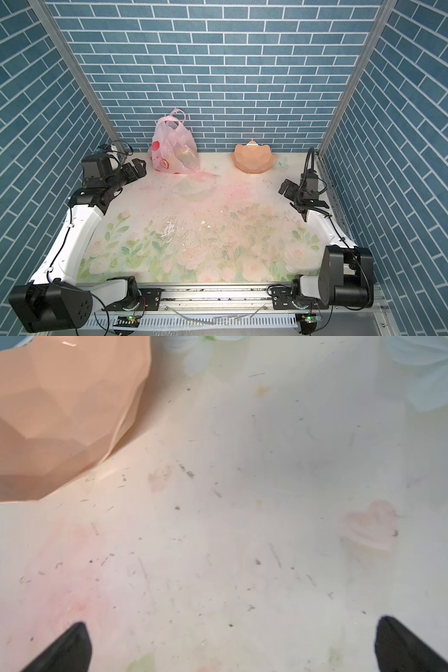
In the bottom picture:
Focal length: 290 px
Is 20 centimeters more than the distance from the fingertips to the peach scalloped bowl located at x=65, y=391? No.
